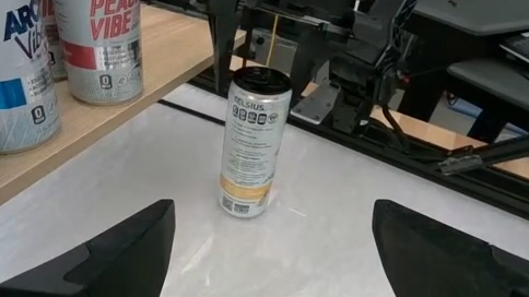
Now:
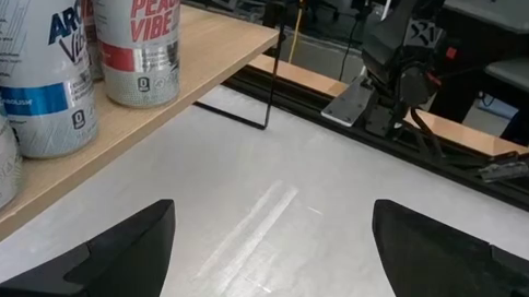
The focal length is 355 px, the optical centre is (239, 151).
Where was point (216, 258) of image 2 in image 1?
[185, 252]
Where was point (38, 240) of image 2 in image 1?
[6, 239]
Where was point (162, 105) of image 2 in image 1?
[125, 102]
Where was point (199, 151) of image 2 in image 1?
[170, 150]
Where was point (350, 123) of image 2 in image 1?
[318, 121]
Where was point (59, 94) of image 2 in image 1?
[17, 89]
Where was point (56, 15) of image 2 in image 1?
[11, 13]
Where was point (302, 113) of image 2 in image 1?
hidden
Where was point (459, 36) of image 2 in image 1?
[424, 38]
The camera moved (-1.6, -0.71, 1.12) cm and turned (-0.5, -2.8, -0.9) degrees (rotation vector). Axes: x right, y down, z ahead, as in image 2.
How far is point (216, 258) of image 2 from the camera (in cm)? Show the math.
Match in image 1: (185, 252)
Lens distortion: small
Without the rotation = (185, 252) rotated by (0.5, 2.8, 0.9) degrees = (201, 247)
Disparity in x = 201 - 216 = -15 px
Pixels from centre = 201 - 239 = -38 px
Depth = (focal length · move right - pixels from centre · move ahead) / disparity = (355 · (-1.6) - (-38) · 1.12) / (-15) = (-568 - (-42.56)) / (-15) = -525.44 / (-15) = 35.0 cm
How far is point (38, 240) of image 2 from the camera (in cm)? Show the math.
Match in image 1: (6, 239)
Lens distortion: small
Without the rotation = (6, 239) rotated by (0.5, 2.8, 0.9) degrees = (29, 230)
Disparity in y = 230 - 240 = -10 px
Pixels from centre = 230 - 151 = 79 px
Depth = (focal length · move down - pixels from centre · move ahead) / disparity = (355 · (-0.71) - 79 · 1.12) / (-10) = (-252.05 - 88.48) / (-10) = -340.53 / (-10) = 34.1 cm
